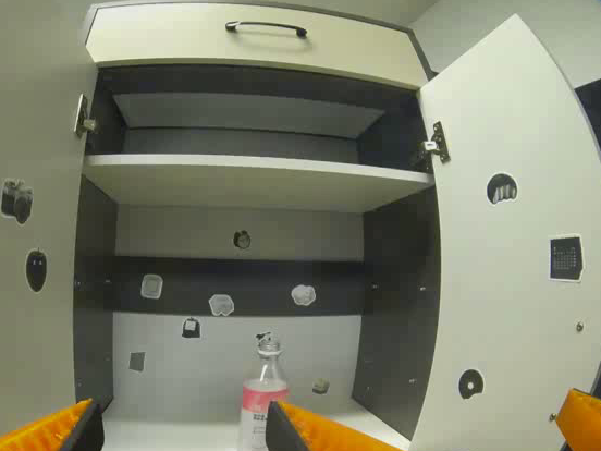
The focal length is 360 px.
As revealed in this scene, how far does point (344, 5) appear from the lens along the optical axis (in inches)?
45.67

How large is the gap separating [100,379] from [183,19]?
653 millimetres

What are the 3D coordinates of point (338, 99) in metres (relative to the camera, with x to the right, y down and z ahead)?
(0.074, -0.231, 0.542)

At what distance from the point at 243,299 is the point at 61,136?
1.463ft

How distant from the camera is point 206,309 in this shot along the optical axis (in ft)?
1.947

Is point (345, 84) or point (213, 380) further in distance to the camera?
point (213, 380)

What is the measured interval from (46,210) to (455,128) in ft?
1.611

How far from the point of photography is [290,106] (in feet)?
1.859

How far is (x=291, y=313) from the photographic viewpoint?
0.639 metres

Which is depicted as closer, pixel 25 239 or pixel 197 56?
pixel 25 239

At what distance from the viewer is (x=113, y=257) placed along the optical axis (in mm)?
547

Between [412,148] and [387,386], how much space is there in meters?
0.435

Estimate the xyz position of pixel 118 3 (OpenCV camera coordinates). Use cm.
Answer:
(-24.0, -40.9, 38.8)

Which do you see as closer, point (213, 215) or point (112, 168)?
point (112, 168)

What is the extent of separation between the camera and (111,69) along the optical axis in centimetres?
38.4

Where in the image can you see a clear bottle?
[261, 405]

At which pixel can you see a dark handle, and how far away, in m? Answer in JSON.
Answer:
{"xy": [302, 33], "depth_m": 0.437}

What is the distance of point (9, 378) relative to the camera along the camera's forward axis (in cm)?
16.5

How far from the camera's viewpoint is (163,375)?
1.794 ft
